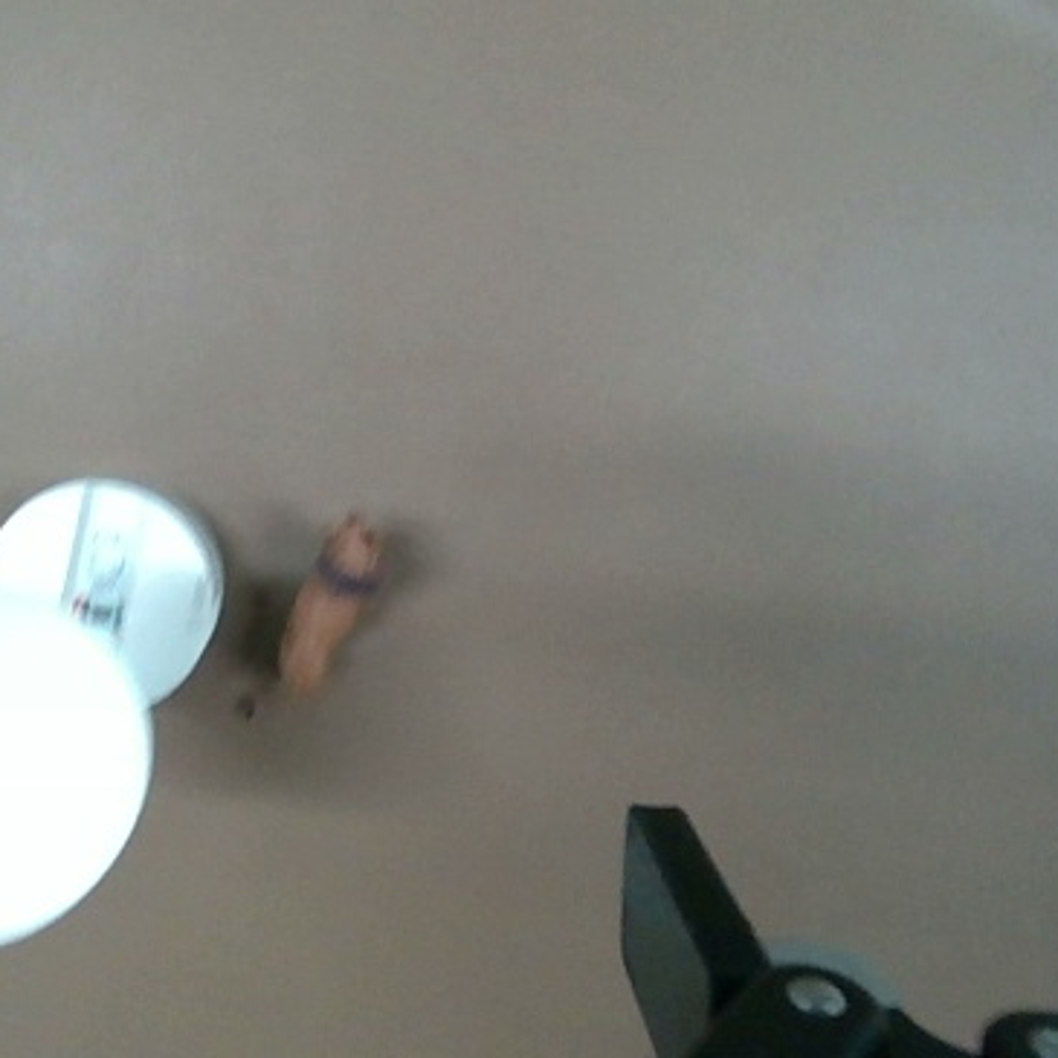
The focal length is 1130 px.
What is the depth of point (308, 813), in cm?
60.3
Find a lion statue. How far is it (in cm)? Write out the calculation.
Position in the image: (331, 607)
Endpoints: (297, 588), (358, 622)
Span in pixels = √((358 − 297)² + (622 − 588)²) = 70 px
True span ≈ 3.3 cm
Depth = focal length × true span ÷ span in pixels = 1130 × 3.3 ÷ 70 = 53.3 cm
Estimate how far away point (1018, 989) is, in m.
0.608
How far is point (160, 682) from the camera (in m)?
0.561
